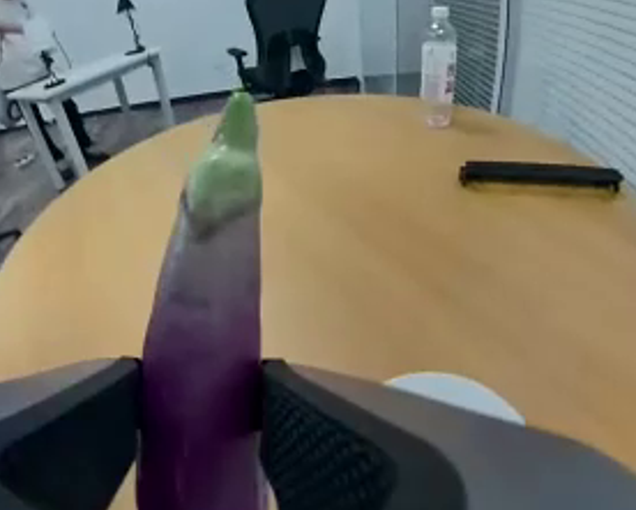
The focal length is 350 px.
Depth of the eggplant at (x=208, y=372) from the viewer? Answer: 10.7 centimeters.
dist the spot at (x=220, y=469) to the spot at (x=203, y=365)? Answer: 3.7 centimeters.
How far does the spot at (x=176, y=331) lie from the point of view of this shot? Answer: 10.5 centimeters.
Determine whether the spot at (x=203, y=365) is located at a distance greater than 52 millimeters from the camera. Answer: Yes.
